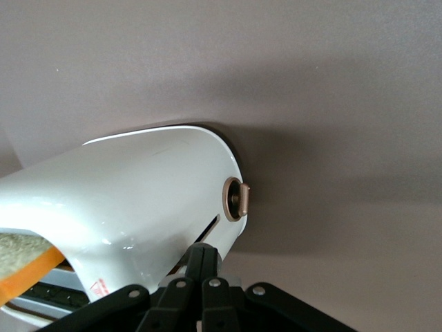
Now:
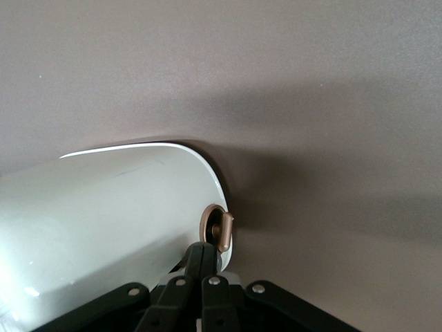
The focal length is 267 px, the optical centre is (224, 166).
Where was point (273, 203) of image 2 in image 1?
[278, 172]
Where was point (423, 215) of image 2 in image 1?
[405, 174]
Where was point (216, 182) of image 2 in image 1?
[232, 158]
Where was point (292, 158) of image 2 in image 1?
[293, 132]
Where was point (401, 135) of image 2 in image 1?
[385, 108]
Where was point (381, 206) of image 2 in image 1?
[370, 168]
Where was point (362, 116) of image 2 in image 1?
[352, 93]
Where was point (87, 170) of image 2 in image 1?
[121, 151]
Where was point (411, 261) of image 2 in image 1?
[395, 213]
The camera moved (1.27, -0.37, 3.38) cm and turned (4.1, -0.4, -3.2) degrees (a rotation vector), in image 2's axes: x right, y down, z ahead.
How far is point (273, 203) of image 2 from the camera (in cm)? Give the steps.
Same point in image 1: (278, 172)
Lens distortion: small
Corrected for the turn = (278, 172) rotated by (-4.1, 0.4, 3.2) degrees = (279, 194)
Disparity in y = 194 - 203 = -9 px, too small to triangulate
Depth by eye ≈ 22.4 cm
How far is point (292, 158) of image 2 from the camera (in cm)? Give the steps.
Same point in image 1: (293, 132)
Lens distortion: small
Corrected for the turn = (293, 132) rotated by (-4.1, 0.4, 3.2) degrees = (296, 155)
Disparity in x = 296 - 292 = 4 px, too small to triangulate
Depth by eye ≈ 20.6 cm
